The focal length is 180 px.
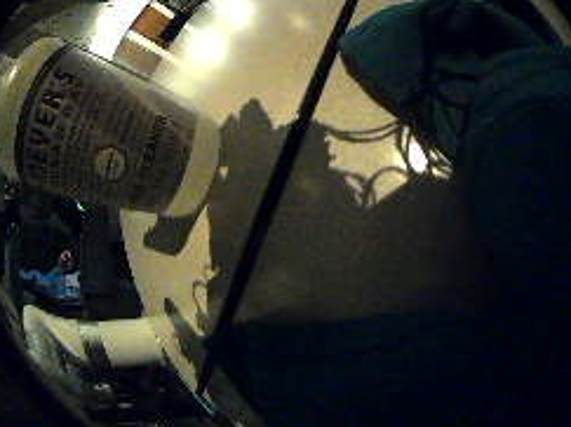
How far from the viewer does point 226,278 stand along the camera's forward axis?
9.6 centimetres

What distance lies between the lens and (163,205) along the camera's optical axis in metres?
0.091

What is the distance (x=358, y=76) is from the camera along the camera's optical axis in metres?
0.062

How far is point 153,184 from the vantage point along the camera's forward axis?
0.253ft

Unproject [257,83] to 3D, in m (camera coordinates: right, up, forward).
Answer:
(-0.020, 0.088, 0.099)

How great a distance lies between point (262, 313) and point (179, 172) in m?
0.087

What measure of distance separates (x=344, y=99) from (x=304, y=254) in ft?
0.239

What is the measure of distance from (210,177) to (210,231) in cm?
3.4

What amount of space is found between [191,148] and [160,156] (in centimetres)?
1.9

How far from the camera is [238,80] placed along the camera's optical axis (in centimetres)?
11.4

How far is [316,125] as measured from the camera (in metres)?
0.075

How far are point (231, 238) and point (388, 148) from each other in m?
0.087

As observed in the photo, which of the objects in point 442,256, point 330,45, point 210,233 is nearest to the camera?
point 442,256

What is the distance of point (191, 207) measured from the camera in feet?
0.363

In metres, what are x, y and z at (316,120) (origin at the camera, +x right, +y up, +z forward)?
(0.015, 0.044, 0.076)

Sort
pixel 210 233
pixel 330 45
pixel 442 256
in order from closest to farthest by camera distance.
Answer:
pixel 442 256 → pixel 330 45 → pixel 210 233

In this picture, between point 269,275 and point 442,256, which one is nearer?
point 442,256

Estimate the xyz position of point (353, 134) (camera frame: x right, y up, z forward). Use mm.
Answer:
(29, 32, 65)

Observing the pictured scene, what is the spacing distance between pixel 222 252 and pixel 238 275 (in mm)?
17

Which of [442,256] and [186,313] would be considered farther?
[186,313]

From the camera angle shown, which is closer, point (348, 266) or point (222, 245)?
point (348, 266)

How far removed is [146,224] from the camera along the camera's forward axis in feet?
0.647

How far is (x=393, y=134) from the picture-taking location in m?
0.056
